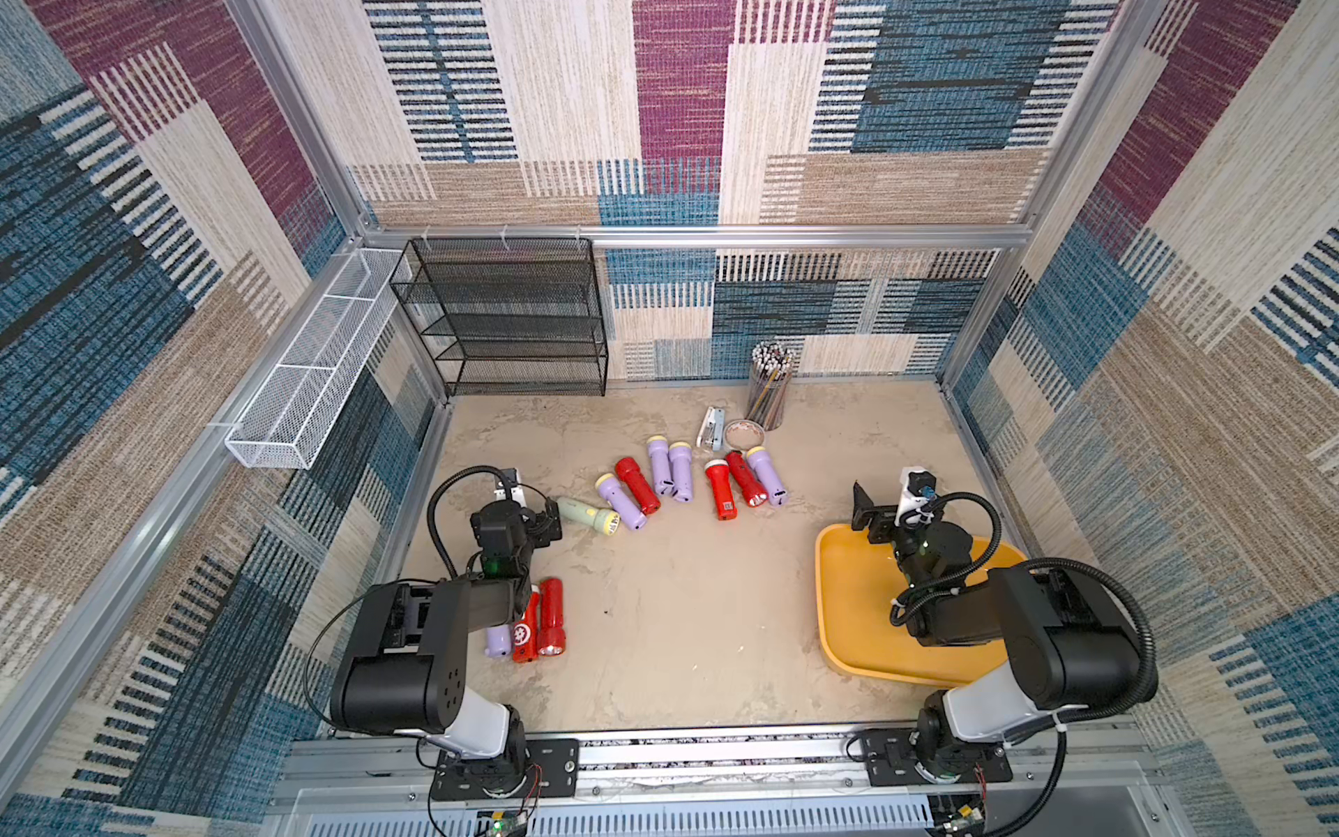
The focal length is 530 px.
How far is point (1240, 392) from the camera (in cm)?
61.5
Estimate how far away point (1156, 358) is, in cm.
72.0
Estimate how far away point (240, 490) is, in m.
0.696
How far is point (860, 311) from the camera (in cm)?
113.0
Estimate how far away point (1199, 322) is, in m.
0.661
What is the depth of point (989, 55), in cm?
75.8
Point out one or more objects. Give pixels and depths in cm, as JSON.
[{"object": "all red flashlight", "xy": [625, 468], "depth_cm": 104.9}, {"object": "black mesh shelf rack", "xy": [496, 316], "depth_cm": 111.3}, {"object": "white tape roll", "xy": [741, 434], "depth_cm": 112.8}]
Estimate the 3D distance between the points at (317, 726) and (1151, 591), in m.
1.255
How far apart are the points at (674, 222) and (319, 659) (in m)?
0.938
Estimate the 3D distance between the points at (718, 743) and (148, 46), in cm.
110.3
